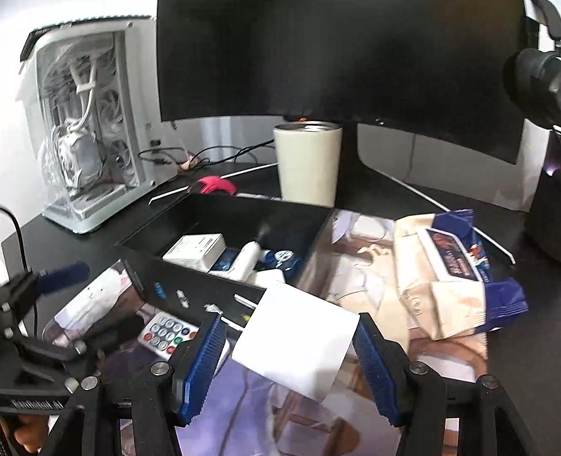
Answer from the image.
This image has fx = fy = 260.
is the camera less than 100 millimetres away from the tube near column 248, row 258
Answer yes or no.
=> no
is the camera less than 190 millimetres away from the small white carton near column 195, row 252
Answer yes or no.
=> no
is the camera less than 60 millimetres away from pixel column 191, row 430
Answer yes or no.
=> no
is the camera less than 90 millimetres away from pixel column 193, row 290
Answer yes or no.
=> no
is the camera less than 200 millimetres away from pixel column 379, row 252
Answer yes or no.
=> no
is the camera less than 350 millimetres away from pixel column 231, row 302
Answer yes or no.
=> yes
